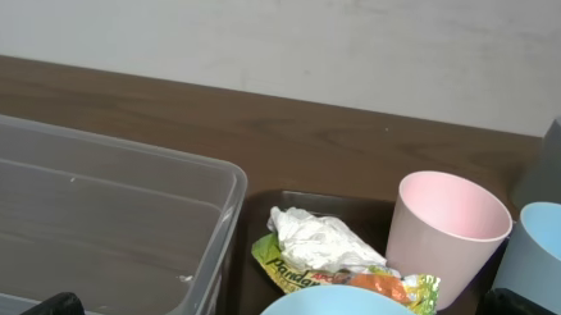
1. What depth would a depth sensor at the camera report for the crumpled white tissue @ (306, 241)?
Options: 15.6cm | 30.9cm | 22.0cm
30.9cm
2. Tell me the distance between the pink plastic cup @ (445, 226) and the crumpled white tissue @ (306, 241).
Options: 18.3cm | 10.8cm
10.8cm
